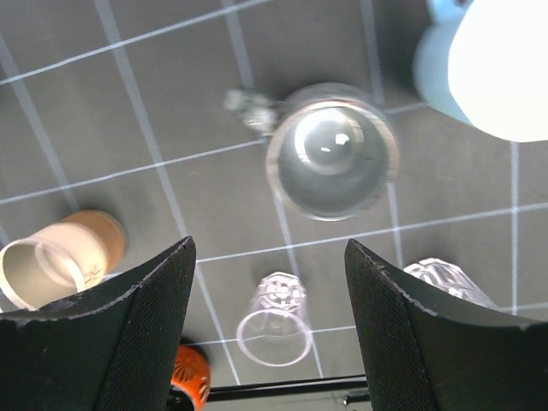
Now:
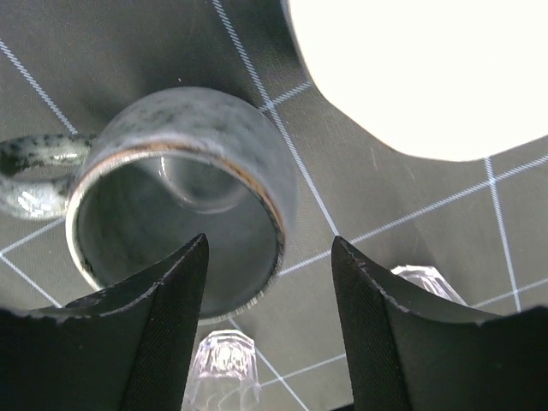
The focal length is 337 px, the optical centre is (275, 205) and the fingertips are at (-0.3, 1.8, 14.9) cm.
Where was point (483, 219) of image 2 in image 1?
[502, 238]
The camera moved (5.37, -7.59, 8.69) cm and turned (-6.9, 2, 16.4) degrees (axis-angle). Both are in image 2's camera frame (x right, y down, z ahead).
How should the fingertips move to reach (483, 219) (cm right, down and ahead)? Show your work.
In image 1: (502, 238)
Lens distortion: small
With the camera's turn undone = (502, 238) rotated by (6.9, -2, -16.4) degrees = (481, 135)
Disparity in y = 135 − 219 = -84 px
Pixels from centre = 135 − 205 = -70 px
Depth = (focal length × move down − pixels from centre × move ahead) ÷ disparity = (337 × (-7.59) − (-70) × 8.69) ÷ (-84) = (-2557.83 − (-608.3)) ÷ (-84) = -1949.53 ÷ (-84) = 23.2 cm
Right of the camera ≈ 14.5 cm
Down from the camera ≈ 1.0 cm
Offset = (right, down, depth) − fingertips = (14.5, 1.0, 23.2) − (-0.3, 1.8, 14.9) = (14.8, -0.8, 8.3) cm
Would closing now pinch that exact spot? no
